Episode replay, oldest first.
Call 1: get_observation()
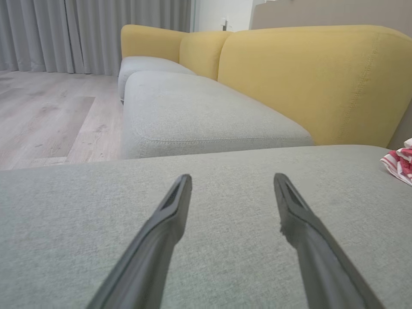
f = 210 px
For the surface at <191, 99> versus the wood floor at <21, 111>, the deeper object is the wood floor at <21, 111>.
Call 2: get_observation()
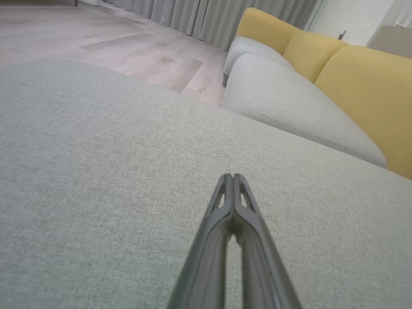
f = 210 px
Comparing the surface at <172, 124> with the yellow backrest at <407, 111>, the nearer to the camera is the surface at <172, 124>.
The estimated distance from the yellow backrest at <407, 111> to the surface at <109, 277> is 988 mm.
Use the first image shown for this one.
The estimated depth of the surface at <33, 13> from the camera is 2674 mm.
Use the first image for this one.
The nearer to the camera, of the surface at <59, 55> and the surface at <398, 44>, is the surface at <398, 44>.
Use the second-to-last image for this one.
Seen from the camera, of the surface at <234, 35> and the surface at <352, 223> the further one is the surface at <234, 35>.
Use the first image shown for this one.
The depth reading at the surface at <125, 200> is 218 mm.
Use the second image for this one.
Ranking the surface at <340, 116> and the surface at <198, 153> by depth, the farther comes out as the surface at <340, 116>.
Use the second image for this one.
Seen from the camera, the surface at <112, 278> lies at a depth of 131 mm.
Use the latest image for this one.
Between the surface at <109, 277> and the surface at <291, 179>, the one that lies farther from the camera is the surface at <291, 179>.
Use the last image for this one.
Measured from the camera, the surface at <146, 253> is 146 mm away.
